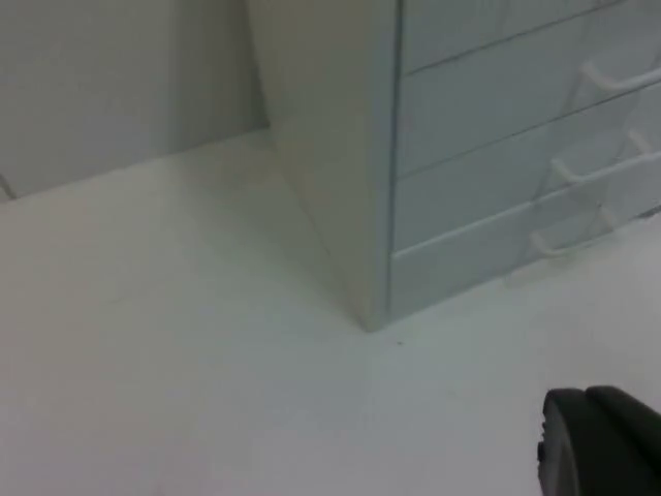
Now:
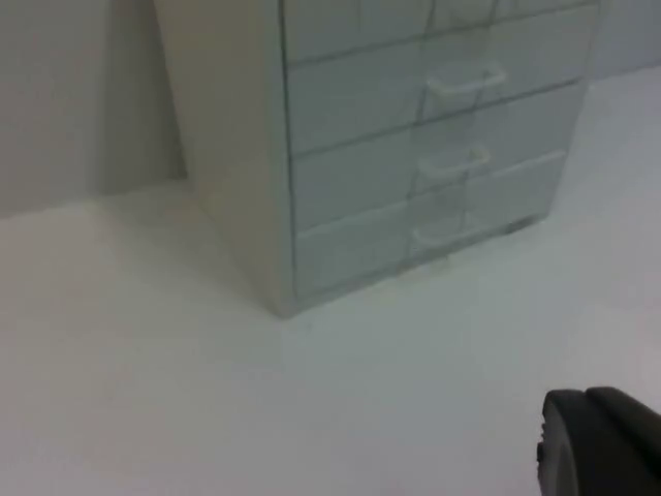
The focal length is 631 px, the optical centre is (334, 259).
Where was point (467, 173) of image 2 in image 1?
[612, 164]
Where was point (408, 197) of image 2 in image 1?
[534, 200]
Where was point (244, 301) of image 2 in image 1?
[329, 301]
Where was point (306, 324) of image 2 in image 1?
[399, 338]
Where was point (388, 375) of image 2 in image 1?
[495, 416]
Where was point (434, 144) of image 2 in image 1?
[577, 139]
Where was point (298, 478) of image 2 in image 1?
out of view
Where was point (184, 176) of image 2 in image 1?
[266, 126]
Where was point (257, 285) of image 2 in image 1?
[344, 282]
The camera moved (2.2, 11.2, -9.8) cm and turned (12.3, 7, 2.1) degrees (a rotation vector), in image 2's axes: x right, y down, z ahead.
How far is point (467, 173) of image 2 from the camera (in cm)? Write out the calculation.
In image 1: (612, 164)
Lens distortion: small
With the camera's turn undone = (612, 164) rotated by (-12.3, -7, -2.1) degrees = (521, 293)
Disparity in y = 293 - 173 = 120 px
Pixels from centre = 293 - 259 = 34 px
Depth = (focal length * move down - pixels from centre * move ahead) / disparity = (631 * 11.2 - 34 * (-9.8)) / 120 = (7067.2 - (-333.2)) / 120 = 7400.4 / 120 = 61.7 cm
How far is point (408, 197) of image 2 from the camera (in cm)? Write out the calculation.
In image 1: (534, 200)
Lens distortion: small
With the camera's turn undone = (534, 200) rotated by (-12.3, -7, -2.1) degrees = (452, 330)
Disparity in y = 330 - 197 = 133 px
Pixels from centre = 330 - 259 = 71 px
Depth = (focal length * move down - pixels from centre * move ahead) / disparity = (631 * 11.2 - 71 * (-9.8)) / 133 = (7067.2 - (-695.8)) / 133 = 7763 / 133 = 58.4 cm
